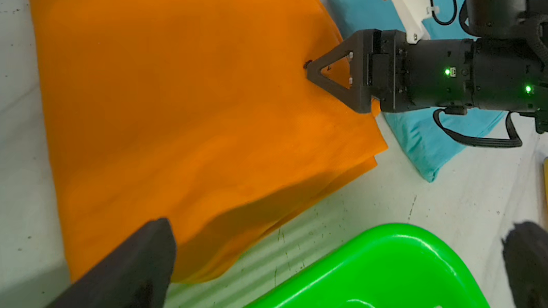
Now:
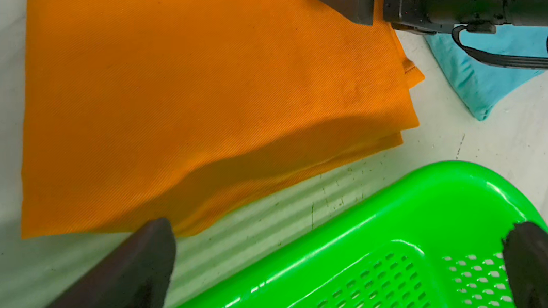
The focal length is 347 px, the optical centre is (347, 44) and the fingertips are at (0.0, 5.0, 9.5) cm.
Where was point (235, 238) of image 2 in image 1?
[202, 305]
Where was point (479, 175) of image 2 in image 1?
[422, 238]
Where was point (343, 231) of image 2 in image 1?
[299, 289]
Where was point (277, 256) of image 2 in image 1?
out of view
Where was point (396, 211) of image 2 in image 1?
[346, 269]
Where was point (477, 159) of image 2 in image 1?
[425, 220]
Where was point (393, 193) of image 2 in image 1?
[344, 253]
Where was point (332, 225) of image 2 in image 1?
[290, 284]
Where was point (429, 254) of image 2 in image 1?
out of view
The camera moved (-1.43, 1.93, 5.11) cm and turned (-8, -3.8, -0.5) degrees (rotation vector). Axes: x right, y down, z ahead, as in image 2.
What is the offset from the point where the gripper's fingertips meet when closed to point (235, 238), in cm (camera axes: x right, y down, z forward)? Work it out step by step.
Same point in image 1: (202, 305)
Lens distortion: small
With the camera's turn undone = (202, 305) rotated by (8, 3.8, 0.5) degrees = (238, 230)
Parallax in y = 230 - 238 = -8 px, too small to triangulate
Depth ≈ 24.0 cm
Right of the camera ≈ -7.8 cm
Down from the camera ≈ 12.6 cm
Offset = (right, down, depth) - fingertips = (-7.8, 12.6, 24.0) - (0.0, 5.0, 9.5) = (-7.8, 7.6, 14.5) cm
Would closing now pinch that exact spot? no
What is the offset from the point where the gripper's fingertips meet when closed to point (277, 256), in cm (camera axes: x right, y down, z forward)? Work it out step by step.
Same point in image 1: out of view, so can't triangulate
Depth ≈ 16.1 cm
Right of the camera ≈ -3.2 cm
Down from the camera ≈ 9.2 cm
Offset = (right, down, depth) - fingertips = (-3.2, 9.2, 16.1) - (0.0, 5.0, 9.5) = (-3.2, 4.2, 6.6) cm
Would closing now pinch that exact spot? no
